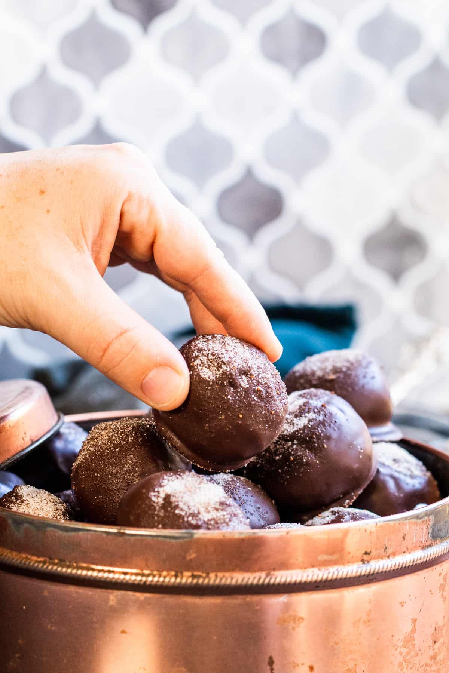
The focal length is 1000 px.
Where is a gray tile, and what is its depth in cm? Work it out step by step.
Pixel: (95, 49)
Opposite edges: (60, 46), (130, 52)
Apparent size = √((130 - 60)² + (52 - 46)²) = 70 px
Real size ≈ 5.4 cm
Distance = focal length × real size / apparent size = 1000 × 5.4 / 70 = 77.1 cm
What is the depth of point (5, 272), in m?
0.332
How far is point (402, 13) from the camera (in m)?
0.828
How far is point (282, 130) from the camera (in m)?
0.833
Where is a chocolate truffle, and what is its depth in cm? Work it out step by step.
Pixel: (225, 404)
Opposite edges: (206, 467), (244, 341)
Apparent size = √((244 - 206)² + (467 - 341)²) = 132 px
Real size ≈ 4.5 cm
Distance = focal length × real size / apparent size = 1000 × 4.5 / 132 = 34.1 cm
